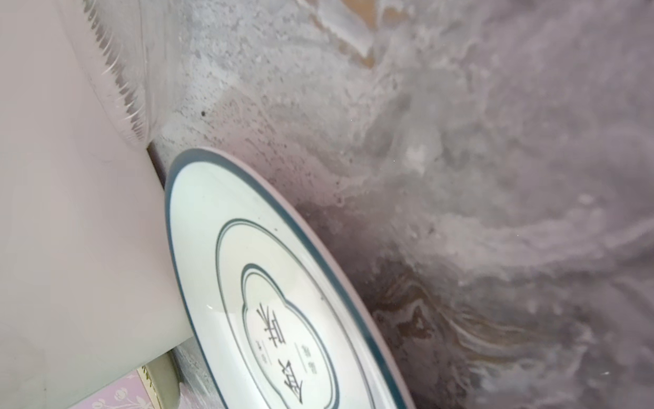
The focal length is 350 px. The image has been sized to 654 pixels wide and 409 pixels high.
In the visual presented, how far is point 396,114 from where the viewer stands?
0.263ft

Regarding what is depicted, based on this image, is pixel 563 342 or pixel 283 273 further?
pixel 283 273

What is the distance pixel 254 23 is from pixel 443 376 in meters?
0.110

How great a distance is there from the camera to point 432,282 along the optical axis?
0.275 ft

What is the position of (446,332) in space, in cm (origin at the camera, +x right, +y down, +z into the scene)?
(3.0, 3.0, 8.4)

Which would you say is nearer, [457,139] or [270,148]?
[457,139]

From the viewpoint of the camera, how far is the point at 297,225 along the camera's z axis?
3.53 inches

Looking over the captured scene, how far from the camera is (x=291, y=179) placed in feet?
0.398

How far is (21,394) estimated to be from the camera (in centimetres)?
18.0

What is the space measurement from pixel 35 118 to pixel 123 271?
3.42 inches

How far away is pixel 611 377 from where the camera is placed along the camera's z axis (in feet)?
0.185

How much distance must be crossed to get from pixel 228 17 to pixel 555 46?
10.4 centimetres

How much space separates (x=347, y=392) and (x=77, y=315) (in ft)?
0.523

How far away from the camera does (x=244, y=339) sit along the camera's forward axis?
182 millimetres

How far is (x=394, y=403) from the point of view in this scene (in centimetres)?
7.4

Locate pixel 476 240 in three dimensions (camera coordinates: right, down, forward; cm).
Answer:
(3.1, 0.7, 7.2)

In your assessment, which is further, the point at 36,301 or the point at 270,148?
the point at 36,301

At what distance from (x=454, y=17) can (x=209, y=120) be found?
0.119 metres

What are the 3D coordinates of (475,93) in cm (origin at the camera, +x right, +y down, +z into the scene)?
(2.7, -1.9, 6.5)

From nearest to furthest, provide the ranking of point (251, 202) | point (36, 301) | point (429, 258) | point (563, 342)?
point (563, 342) < point (429, 258) < point (251, 202) < point (36, 301)

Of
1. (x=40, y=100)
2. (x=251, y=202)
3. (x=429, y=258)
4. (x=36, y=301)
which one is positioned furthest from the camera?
(x=40, y=100)

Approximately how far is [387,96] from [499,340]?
56mm

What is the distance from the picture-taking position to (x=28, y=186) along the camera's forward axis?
19.6cm
